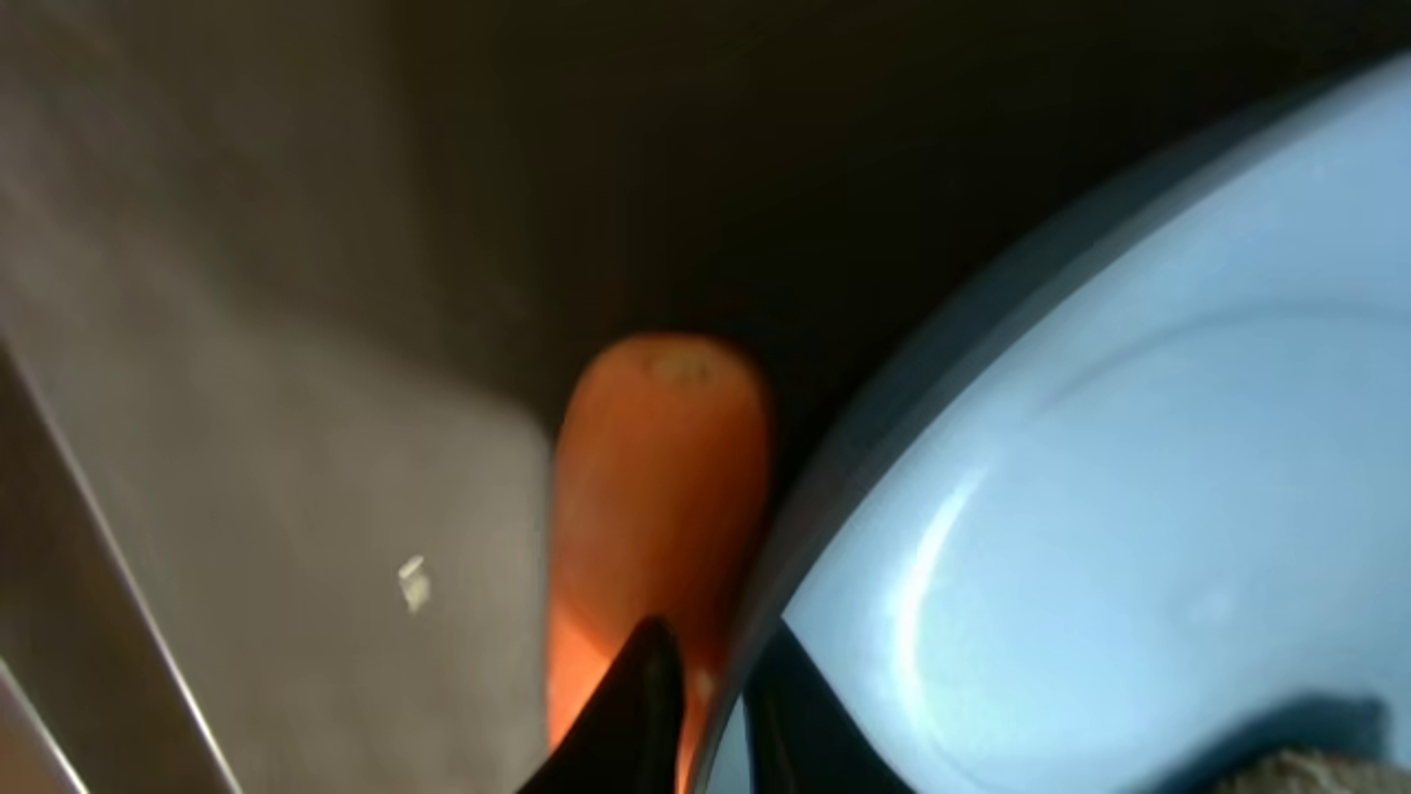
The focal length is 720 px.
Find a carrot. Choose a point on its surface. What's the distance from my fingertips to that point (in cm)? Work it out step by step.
Where the fingertips would meet: pixel (703, 652), depth: about 9.5 cm
Carrot: pixel (664, 437), depth: about 9.6 cm
Forward = object depth - fingertip depth = 9.6 - 9.5 = 0.1 cm
Right of the fingertips: about -0.5 cm
Down from the fingertips: about -2.8 cm
Total distance = sqrt(forward^2 + right^2 + down^2) = sqrt(0.1^2 + (-0.5)^2 + (-2.8)^2) = 2.8 cm
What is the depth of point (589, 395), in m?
0.103
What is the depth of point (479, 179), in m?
0.097
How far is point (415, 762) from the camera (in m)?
0.140
